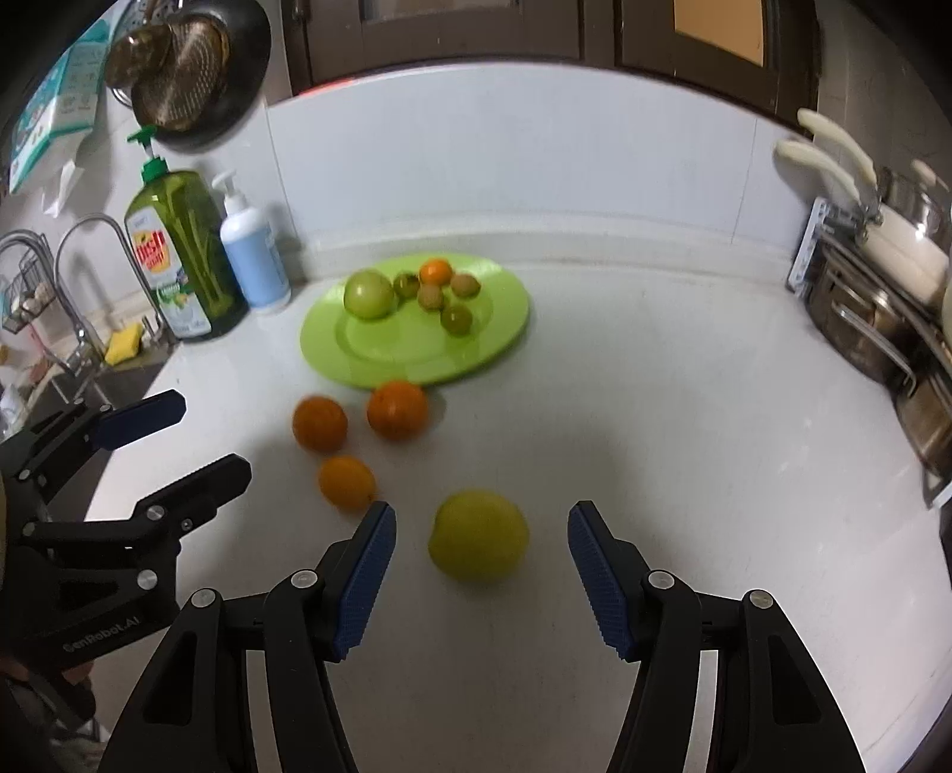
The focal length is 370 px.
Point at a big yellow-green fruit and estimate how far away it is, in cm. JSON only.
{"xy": [481, 533], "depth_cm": 16.4}
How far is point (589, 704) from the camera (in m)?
0.137
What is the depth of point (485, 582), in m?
0.188
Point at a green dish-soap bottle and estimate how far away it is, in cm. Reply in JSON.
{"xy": [216, 307], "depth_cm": 34.5}
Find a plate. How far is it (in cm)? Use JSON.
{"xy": [408, 345], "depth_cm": 32.0}
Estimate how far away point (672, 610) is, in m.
0.062
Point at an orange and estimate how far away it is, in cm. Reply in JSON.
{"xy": [398, 411], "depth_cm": 23.3}
